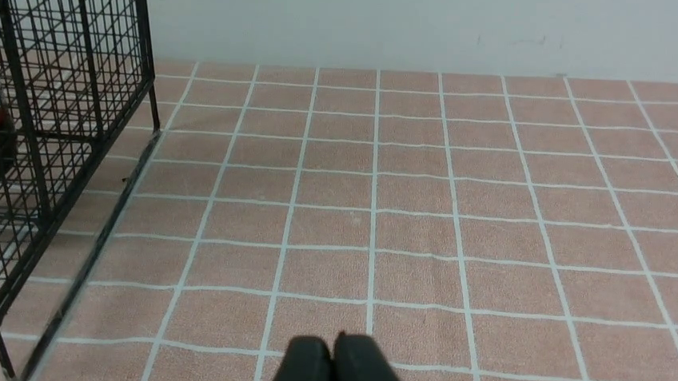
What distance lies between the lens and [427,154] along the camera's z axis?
466 mm

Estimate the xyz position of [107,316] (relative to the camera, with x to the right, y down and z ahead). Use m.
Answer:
(-0.105, 0.058, 0.324)

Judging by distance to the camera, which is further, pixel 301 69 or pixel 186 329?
pixel 301 69

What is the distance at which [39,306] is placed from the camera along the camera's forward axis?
326 mm

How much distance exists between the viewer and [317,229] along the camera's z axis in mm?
393

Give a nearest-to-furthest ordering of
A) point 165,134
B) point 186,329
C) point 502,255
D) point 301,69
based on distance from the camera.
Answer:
point 186,329 → point 502,255 → point 165,134 → point 301,69

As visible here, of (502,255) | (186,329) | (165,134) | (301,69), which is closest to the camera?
(186,329)

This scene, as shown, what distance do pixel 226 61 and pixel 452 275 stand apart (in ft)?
0.944

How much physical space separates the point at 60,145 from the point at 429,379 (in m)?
0.238

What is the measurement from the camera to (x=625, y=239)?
40.4 centimetres

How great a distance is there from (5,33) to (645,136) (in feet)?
1.342

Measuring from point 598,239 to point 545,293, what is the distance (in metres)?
0.061

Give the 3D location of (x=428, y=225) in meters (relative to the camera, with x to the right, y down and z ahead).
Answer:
(0.049, 0.019, 0.403)

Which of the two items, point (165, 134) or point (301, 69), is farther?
point (301, 69)

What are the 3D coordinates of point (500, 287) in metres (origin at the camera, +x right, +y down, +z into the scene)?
(0.079, 0.048, 0.364)

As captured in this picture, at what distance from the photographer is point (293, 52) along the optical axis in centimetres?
57.0

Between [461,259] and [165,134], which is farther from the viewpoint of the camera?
[165,134]

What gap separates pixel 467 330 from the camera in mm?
336

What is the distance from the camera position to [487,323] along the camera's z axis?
1.120 feet

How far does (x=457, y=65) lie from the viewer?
0.576m

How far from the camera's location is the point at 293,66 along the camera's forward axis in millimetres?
568

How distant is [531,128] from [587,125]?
0.135 ft

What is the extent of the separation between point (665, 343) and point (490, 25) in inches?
11.54
